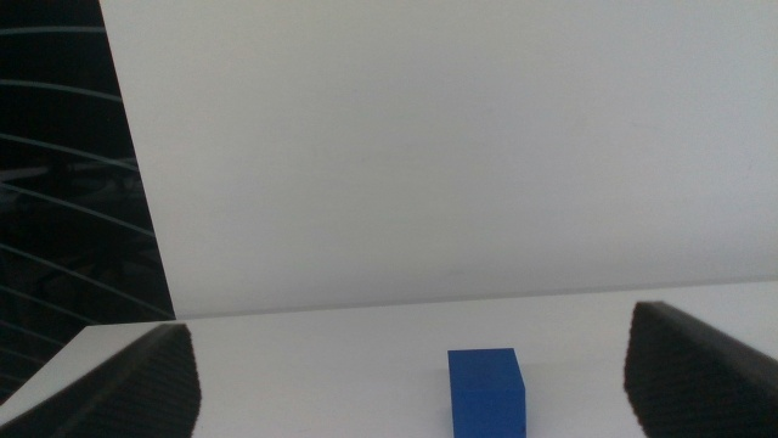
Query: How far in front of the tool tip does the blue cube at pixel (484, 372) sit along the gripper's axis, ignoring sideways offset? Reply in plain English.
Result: Moving straight along its axis, the tool tip reaches the level of the blue cube at pixel (484, 372) after 21.7 cm.
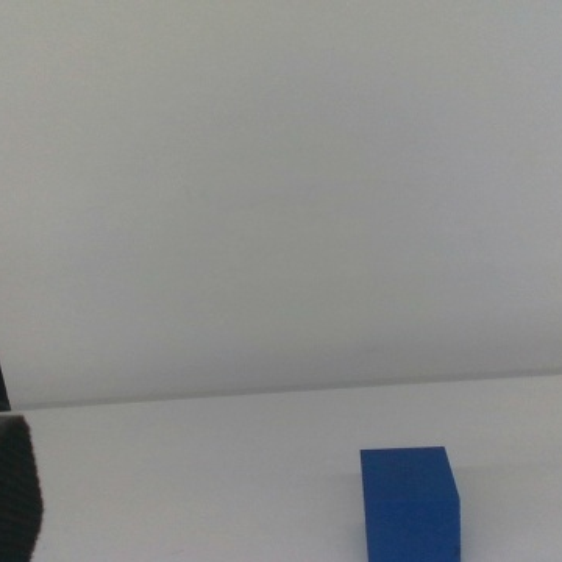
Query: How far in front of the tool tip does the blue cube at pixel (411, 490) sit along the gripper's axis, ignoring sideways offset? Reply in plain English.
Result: Moving straight along its axis, the tool tip reaches the level of the blue cube at pixel (411, 490) after 20.6 cm.
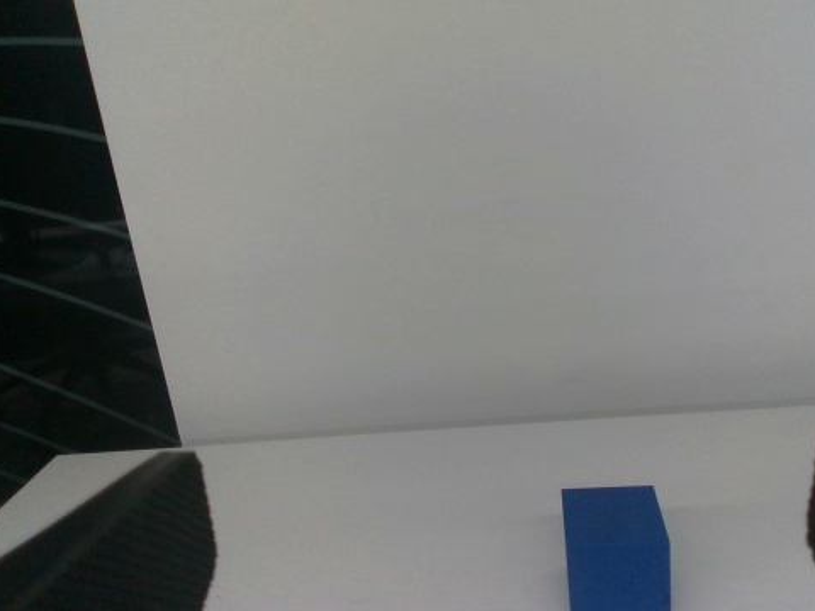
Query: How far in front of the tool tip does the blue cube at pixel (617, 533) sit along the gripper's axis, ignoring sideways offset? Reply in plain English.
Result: Moving straight along its axis, the tool tip reaches the level of the blue cube at pixel (617, 533) after 20.6 cm.
